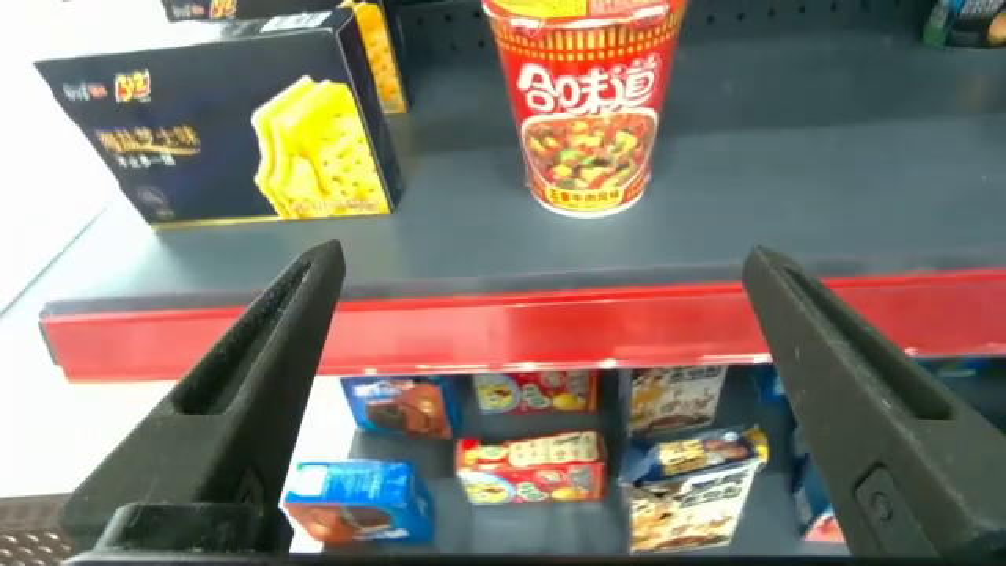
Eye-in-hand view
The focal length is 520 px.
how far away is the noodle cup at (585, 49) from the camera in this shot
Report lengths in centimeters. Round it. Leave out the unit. 20
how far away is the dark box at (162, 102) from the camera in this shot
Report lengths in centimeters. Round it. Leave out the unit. 26
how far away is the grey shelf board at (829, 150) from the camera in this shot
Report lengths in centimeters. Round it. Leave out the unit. 29
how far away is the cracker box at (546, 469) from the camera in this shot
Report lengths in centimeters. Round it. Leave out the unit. 51
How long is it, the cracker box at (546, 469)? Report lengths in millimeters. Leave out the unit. 147
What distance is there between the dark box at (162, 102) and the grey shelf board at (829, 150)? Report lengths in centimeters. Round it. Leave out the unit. 36
